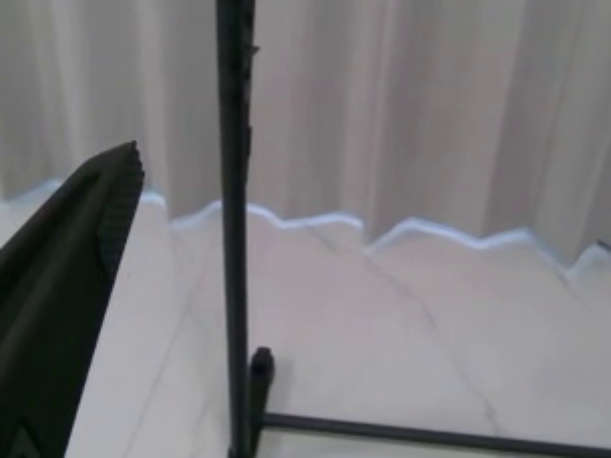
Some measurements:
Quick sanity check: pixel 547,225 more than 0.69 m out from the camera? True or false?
true
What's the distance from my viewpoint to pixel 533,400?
It's roughly 1.05 m from the lens.
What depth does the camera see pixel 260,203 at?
About 1.44 m from the camera.
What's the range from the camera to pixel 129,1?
I'd estimate 1.21 m.
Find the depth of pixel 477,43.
Its depth is about 1.17 m.
